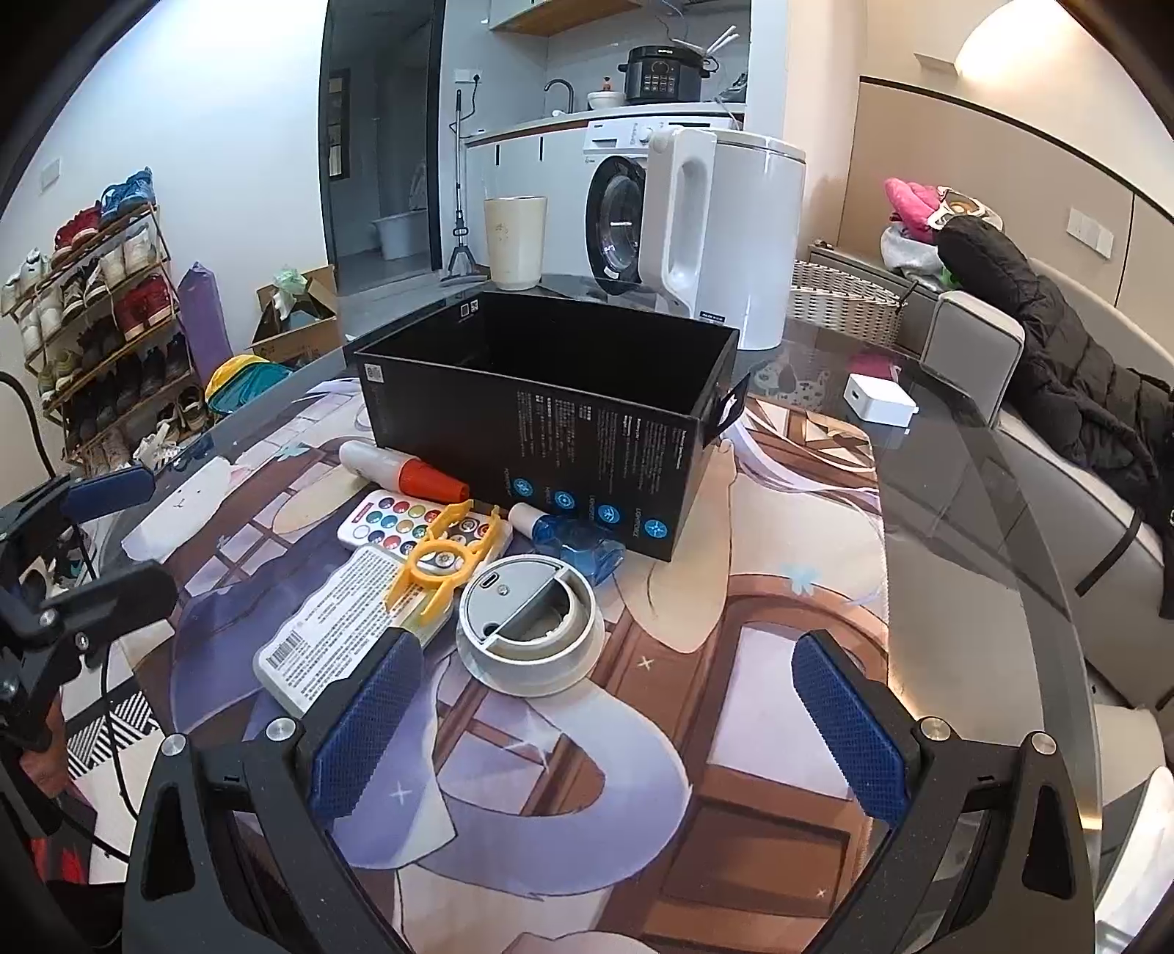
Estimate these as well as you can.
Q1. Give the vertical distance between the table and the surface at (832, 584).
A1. about 0 millimetres

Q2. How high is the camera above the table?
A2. about 150 millimetres

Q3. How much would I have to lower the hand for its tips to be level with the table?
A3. about 37 millimetres

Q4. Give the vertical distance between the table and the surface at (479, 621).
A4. about 18 millimetres

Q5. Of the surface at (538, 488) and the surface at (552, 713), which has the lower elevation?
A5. the surface at (552, 713)

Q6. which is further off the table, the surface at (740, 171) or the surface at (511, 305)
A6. the surface at (740, 171)

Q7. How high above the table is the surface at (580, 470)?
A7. about 38 millimetres

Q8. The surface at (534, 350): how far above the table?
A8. about 35 millimetres

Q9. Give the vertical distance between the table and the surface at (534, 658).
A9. about 15 millimetres

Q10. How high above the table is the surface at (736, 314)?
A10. about 35 millimetres

